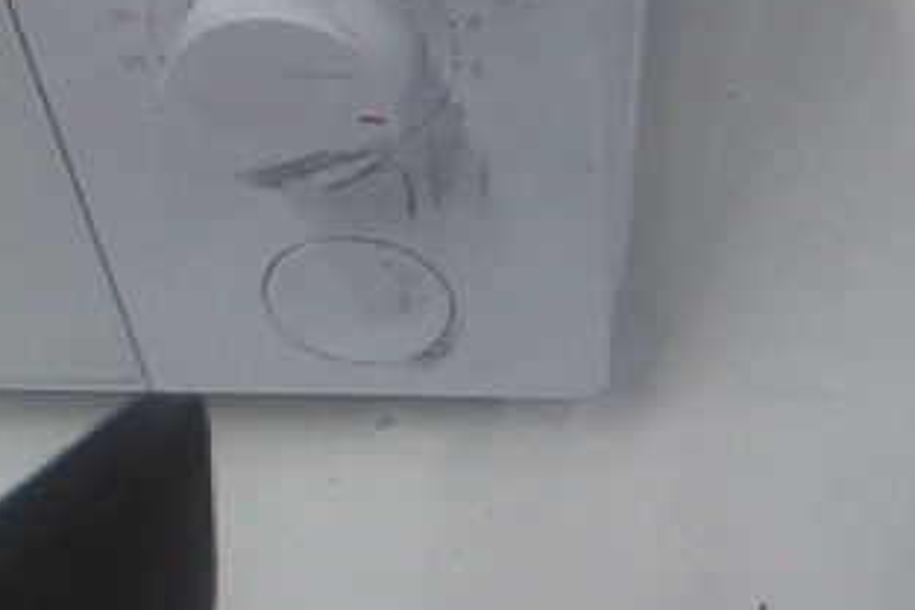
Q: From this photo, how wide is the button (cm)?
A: 3.6 cm
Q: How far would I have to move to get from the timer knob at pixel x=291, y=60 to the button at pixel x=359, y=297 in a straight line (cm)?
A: 7.3 cm
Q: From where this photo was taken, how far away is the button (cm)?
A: 27.7 cm
